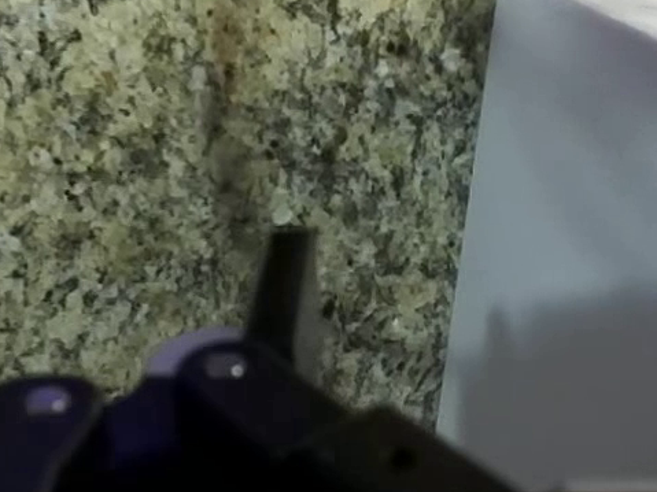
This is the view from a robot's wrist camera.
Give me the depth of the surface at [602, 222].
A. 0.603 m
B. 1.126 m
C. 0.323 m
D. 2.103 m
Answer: C
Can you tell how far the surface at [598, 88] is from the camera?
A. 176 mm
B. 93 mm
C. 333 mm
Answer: C
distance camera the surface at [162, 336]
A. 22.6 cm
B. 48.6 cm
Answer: B
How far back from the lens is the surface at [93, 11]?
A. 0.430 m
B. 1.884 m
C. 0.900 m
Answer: A
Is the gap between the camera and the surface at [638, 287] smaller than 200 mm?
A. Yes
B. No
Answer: B
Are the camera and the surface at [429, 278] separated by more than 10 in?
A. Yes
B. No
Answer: A
